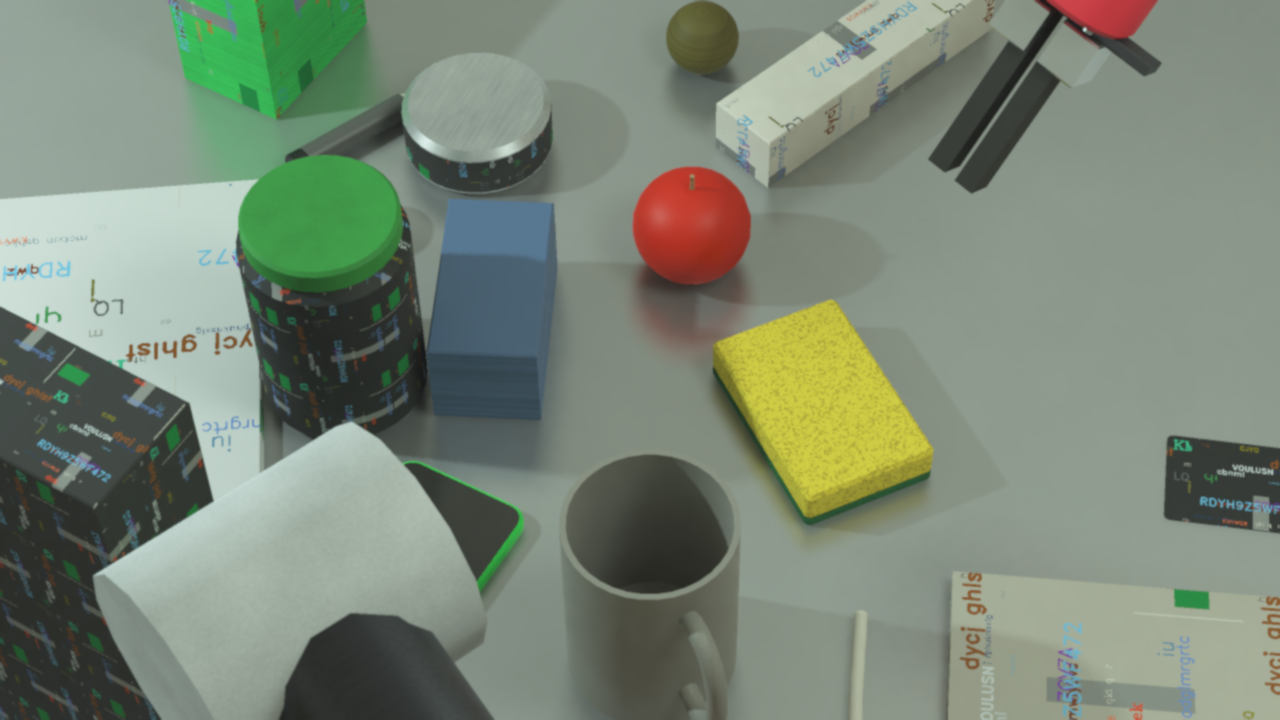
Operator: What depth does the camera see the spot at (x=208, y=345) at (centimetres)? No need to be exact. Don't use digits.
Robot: One hundred thirty-nine centimetres.
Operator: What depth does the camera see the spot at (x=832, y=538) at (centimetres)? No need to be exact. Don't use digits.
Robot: One hundred thirty-two centimetres.
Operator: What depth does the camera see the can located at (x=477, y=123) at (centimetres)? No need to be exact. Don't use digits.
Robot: One hundred forty-six centimetres.
